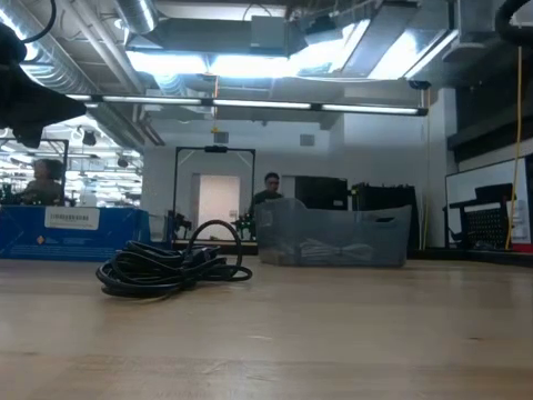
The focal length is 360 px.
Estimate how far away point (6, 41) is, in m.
0.405
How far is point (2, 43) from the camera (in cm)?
40.2
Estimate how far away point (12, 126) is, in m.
0.430
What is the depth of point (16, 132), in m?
0.453
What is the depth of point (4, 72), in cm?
37.7
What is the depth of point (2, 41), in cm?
40.0
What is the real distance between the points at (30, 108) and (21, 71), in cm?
4.0
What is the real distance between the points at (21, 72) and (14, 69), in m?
0.009
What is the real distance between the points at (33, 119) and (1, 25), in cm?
10.6
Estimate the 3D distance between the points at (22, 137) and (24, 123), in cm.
5.2
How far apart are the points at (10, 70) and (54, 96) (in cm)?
4.6
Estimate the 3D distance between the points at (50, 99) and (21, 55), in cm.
9.3
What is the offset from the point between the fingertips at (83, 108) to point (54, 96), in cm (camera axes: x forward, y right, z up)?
-1.5, -2.5, 1.0
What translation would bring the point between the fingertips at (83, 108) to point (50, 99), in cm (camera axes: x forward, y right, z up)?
-1.7, -2.9, 0.5
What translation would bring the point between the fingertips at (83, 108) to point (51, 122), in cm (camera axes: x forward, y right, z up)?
0.1, -3.8, -1.6
